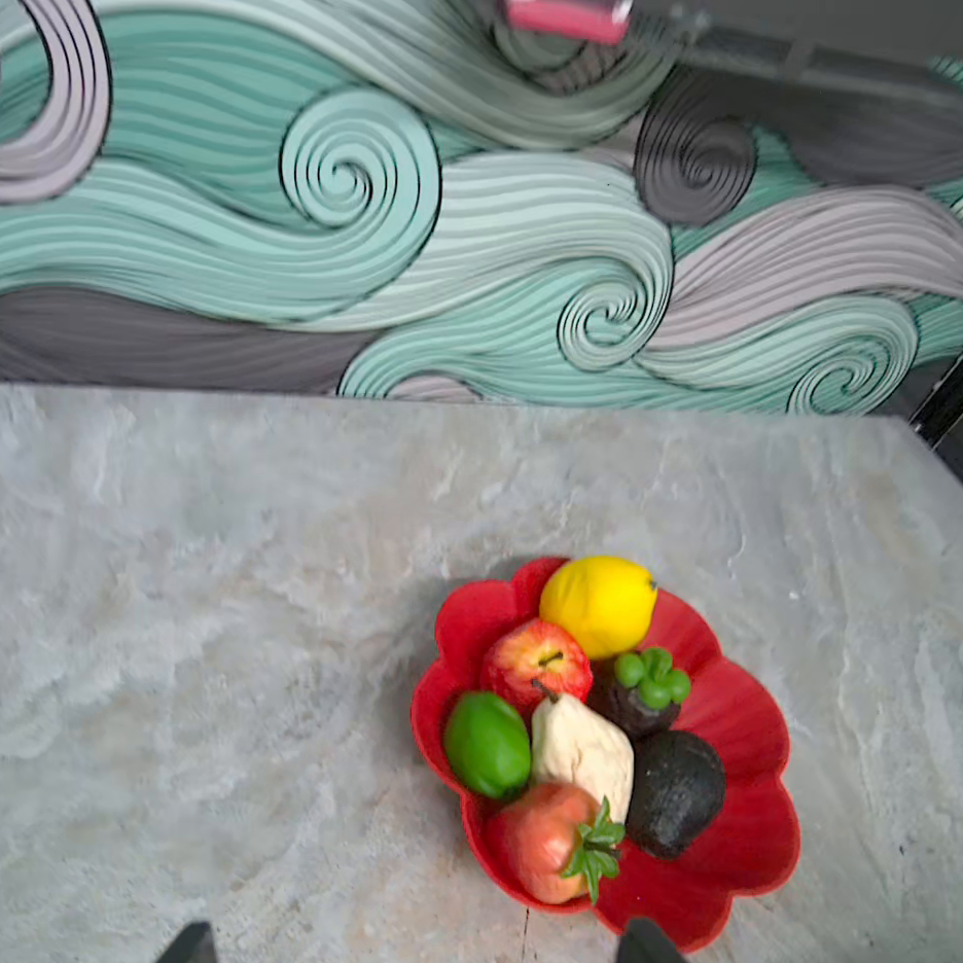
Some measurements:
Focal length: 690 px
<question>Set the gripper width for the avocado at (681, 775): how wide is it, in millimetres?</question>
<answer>54</answer>
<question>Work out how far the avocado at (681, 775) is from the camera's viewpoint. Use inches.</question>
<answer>16.7</answer>
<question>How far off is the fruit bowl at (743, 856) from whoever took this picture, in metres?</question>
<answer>0.422</answer>
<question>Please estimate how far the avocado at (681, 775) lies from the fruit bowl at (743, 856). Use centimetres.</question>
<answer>5.9</answer>
